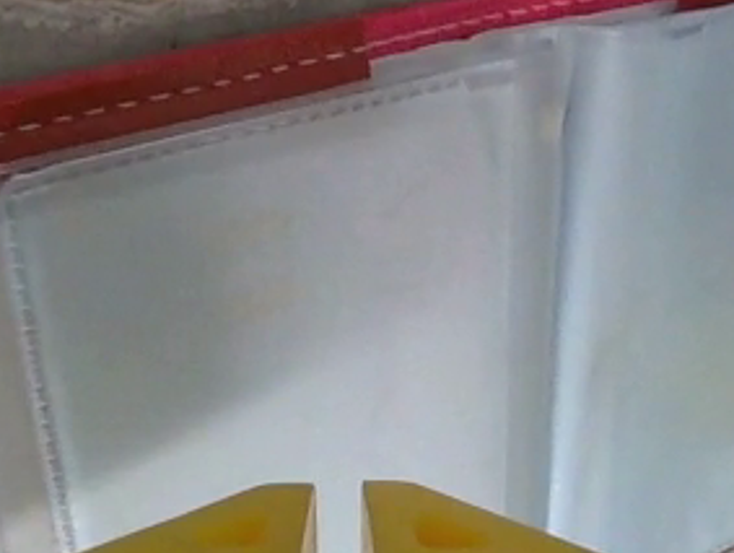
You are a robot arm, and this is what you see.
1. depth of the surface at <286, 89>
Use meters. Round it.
0.10 meters.
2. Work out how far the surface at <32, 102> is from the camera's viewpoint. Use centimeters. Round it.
9 centimeters.
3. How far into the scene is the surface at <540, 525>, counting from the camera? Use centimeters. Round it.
15 centimeters.
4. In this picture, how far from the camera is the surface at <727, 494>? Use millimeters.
170 millimeters.
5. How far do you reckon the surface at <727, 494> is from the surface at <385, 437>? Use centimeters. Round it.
7 centimeters.
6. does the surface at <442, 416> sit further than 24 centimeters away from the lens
Nope.
